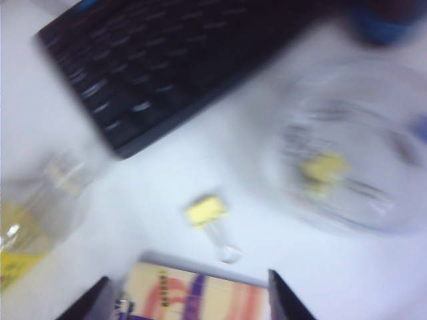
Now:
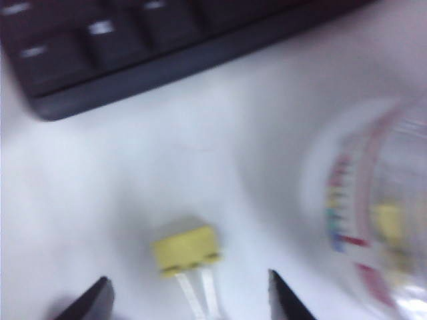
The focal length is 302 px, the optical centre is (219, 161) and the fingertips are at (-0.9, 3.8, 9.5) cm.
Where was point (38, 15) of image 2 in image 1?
[112, 107]
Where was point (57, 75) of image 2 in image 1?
[125, 134]
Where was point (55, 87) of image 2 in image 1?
[126, 140]
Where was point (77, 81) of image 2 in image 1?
[135, 135]
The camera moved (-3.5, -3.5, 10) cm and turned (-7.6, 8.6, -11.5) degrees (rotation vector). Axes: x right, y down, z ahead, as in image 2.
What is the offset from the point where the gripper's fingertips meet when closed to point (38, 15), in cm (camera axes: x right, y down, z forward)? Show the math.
In image 1: (112, 107)
Lens distortion: small
Without the rotation = (112, 107) rotated by (7.6, -8.6, 11.5) degrees = (71, 32)
Shift in x = 71 − 38 = 33 px
Pixels from centre = 71 − 219 = -148 px
Depth = (focal length × move right − pixels from centre × move ahead) / shift = (302 × (-3.5) − (-148) × 10) / 33 = (-1057 − (-1480)) / 33 = 423 / 33 = 12.8 cm
Right of the camera = (x − centre x) × depth / focal length = (38 − 219) × 12.8 / 302 = -7.7 cm
Down from the camera = (y − centre y) × depth / focal length = (15 − 161) × 12.8 / 302 = -6.2 cm
Offset = (right, down, depth) − fingertips = (-7.7, -6.2, 12.8) − (-0.9, 3.8, 9.5) = (-6.8, -10.0, 3.3) cm
Is that point where the fingertips would close? no
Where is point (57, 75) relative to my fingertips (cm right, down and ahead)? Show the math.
In image 1: (125, 134)
Lens distortion: small
Without the rotation = (125, 134) rotated by (7.6, -8.6, 11.5) degrees = (82, 65)
Shift in x = 82 − 57 = 25 px
Pixels from centre = 82 − 219 = -137 px
Depth = (focal length × move right − pixels from centre × move ahead) / shift = (302 × (-3.5) − (-137) × 10) / 25 = (-1057 − (-1370)) / 25 = 313 / 25 = 12.5 cm
Right of the camera = (x − centre x) × depth / focal length = (57 − 219) × 12.5 / 302 = -6.7 cm
Down from the camera = (y − centre y) × depth / focal length = (75 − 161) × 12.5 / 302 = -3.6 cm
Offset = (right, down, depth) − fingertips = (-6.7, -3.6, 12.5) − (-0.9, 3.8, 9.5) = (-5.8, -7.4, 3.0) cm
Is that point where the fingertips would close? no
